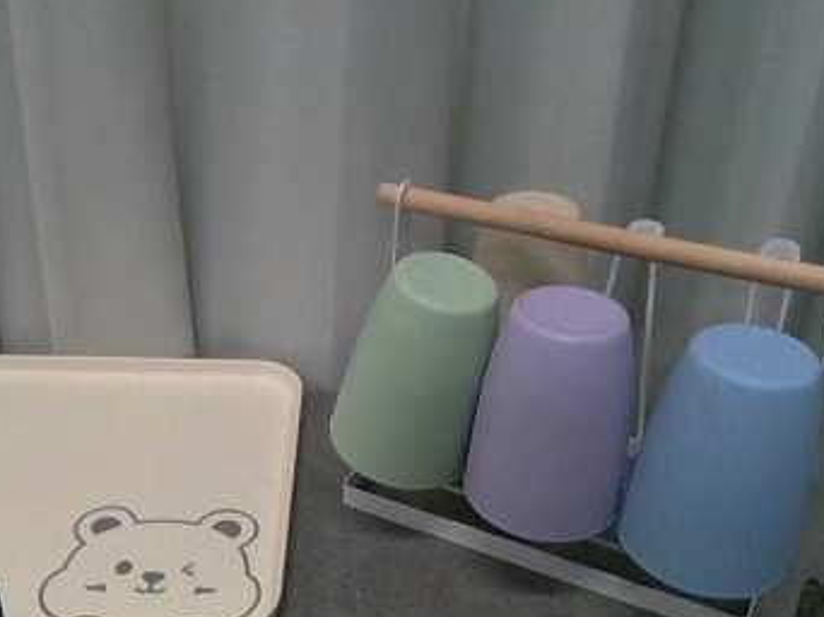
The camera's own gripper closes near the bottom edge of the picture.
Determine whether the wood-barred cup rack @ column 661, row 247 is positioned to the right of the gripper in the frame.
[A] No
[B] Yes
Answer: [B]
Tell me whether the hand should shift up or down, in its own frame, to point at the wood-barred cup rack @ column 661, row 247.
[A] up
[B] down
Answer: [B]
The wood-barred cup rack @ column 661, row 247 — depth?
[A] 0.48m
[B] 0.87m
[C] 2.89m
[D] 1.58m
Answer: [A]
